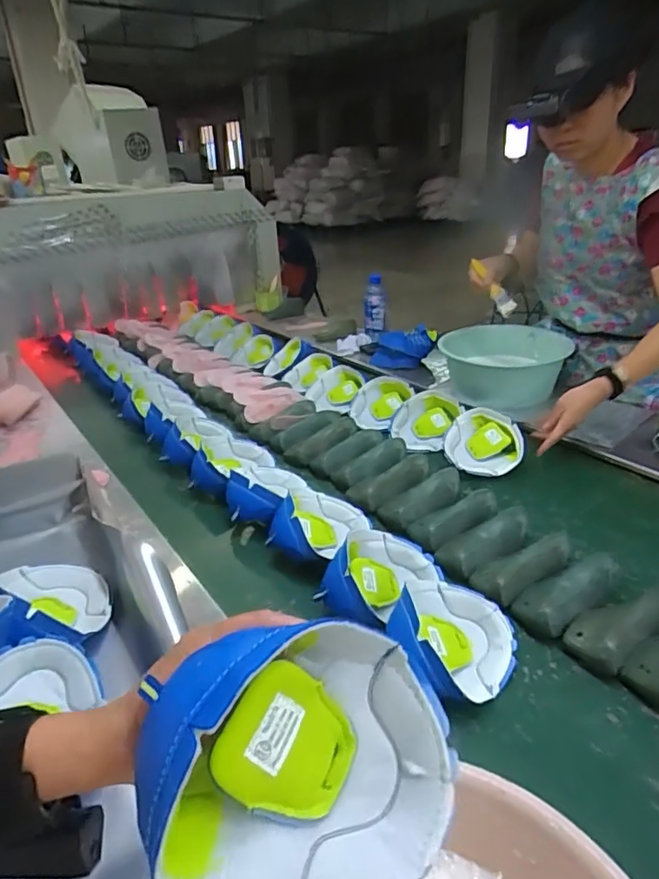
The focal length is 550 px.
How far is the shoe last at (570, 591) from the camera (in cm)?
76.3
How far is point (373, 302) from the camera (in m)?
1.750
